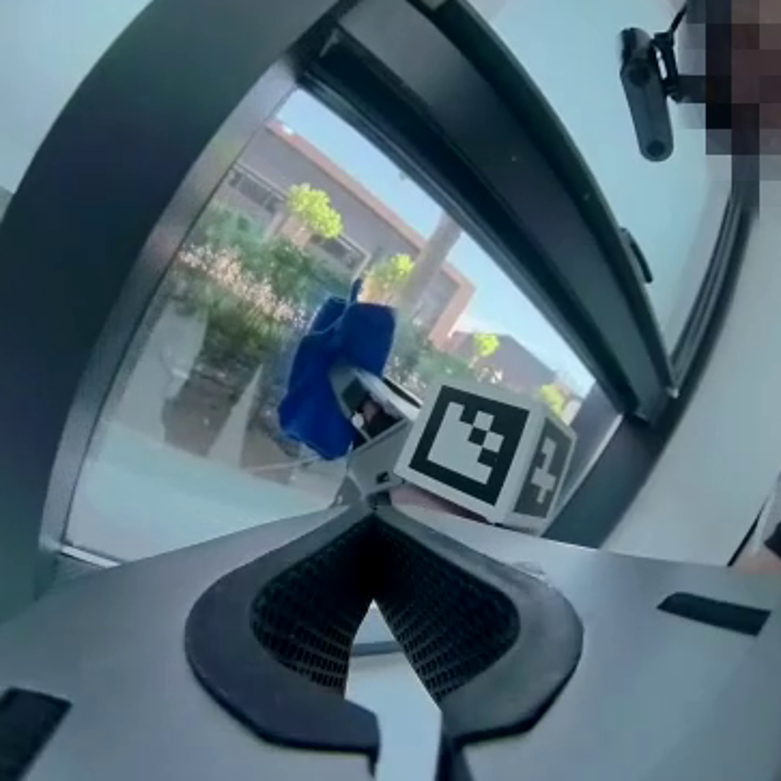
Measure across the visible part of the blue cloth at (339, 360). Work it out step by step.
Physical size: about 13.7 cm
Edges: (305, 447), (362, 303)
Apparent size = sqrt((362 - 305)^2 + (447 - 303)^2) = 155 px
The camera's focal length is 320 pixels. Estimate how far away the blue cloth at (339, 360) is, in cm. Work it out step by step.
Distance = focal length * physical size / apparent size = 320 * 13.7 / 155 = 28.3 cm
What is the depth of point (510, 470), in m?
0.143
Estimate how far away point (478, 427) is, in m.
0.160
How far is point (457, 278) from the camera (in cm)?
40.2
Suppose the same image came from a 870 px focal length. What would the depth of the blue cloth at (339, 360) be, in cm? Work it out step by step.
Distance = focal length * physical size / apparent size = 870 * 13.7 / 155 = 76.9 cm
